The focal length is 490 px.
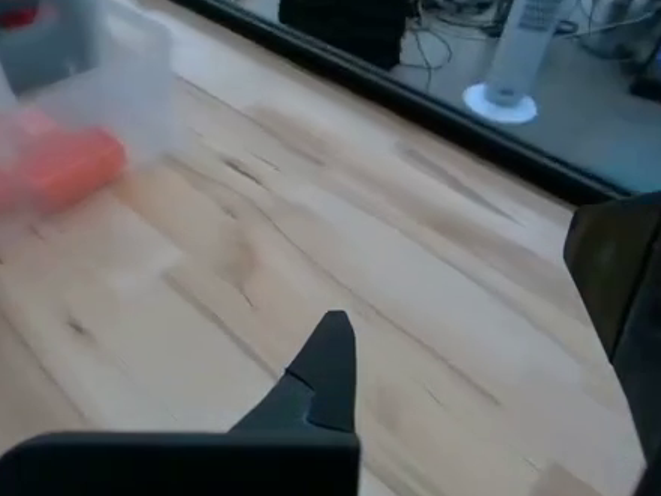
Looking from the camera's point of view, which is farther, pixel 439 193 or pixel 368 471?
pixel 439 193

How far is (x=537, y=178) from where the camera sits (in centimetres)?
37.1

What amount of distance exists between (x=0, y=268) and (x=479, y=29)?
2.786m

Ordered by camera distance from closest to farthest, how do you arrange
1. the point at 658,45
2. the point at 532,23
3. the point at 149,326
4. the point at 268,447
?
the point at 268,447
the point at 149,326
the point at 532,23
the point at 658,45

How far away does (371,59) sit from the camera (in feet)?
7.060

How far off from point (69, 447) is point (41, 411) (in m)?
0.222

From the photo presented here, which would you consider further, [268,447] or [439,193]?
[439,193]

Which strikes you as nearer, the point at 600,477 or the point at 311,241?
the point at 600,477

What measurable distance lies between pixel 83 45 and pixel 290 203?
224 millimetres

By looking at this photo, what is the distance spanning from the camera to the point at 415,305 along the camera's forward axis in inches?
11.17

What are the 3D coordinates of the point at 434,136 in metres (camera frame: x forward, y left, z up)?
(0.403, -0.083, 0.090)

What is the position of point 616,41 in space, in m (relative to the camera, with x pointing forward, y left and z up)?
(2.703, -1.492, 1.086)

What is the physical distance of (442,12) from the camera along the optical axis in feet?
8.963

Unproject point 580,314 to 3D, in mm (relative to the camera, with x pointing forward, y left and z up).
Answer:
(291, -141, -38)

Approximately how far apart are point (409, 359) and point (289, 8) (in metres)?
2.046

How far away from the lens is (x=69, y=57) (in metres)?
0.382

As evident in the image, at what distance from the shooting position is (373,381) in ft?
0.814

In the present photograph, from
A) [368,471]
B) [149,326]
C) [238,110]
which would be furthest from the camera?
[238,110]

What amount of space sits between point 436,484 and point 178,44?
447 mm

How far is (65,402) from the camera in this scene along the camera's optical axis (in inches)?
8.71

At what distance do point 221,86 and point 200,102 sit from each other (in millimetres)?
33

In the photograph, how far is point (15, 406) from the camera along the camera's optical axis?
0.712ft

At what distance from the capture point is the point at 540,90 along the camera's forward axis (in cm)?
228.1
